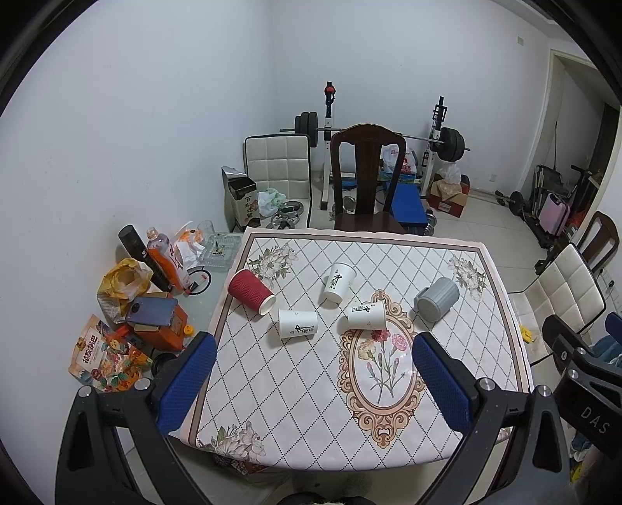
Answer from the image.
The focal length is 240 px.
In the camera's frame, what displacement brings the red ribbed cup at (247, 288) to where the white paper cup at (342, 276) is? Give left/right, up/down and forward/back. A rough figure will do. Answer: Right by 240mm, up by 30mm, forward by 34mm
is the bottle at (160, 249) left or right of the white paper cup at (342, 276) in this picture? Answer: Left
